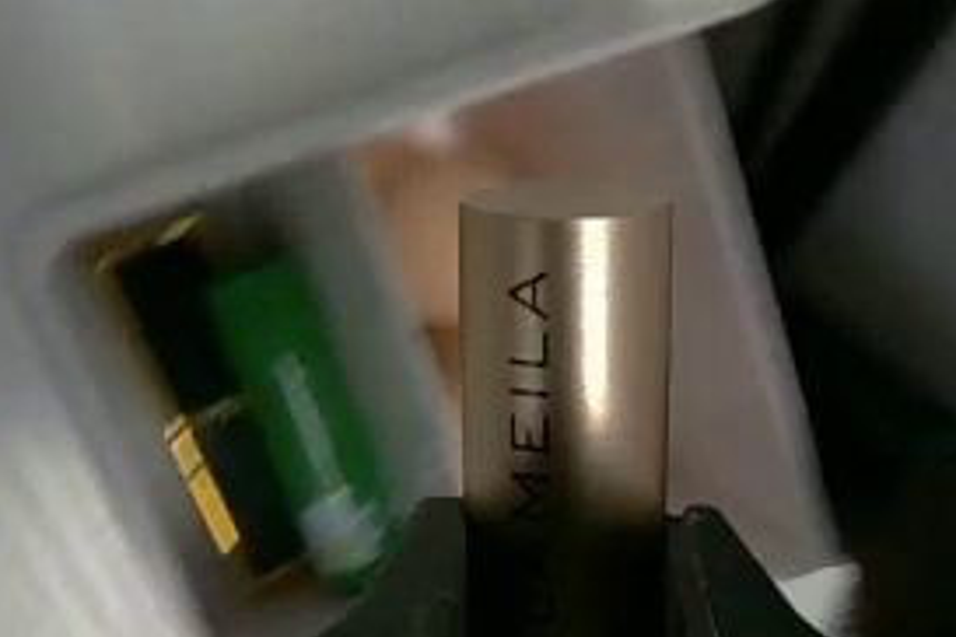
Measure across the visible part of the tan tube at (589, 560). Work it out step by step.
Real span ≈ 1.8 cm
Edge pixels: (470, 560), (660, 560)
Apparent span = 660 - 470 = 190 px
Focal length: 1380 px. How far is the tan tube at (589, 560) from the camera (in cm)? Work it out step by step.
Depth = focal length × real span / apparent span = 1380 × 1.8 / 190 = 13.1 cm
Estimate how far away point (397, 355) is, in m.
0.228
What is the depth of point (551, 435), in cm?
12.7
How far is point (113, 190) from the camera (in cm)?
28.2
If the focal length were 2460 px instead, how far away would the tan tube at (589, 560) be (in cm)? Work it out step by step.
Depth = focal length × real span / apparent span = 2460 × 1.8 / 190 = 23.3 cm
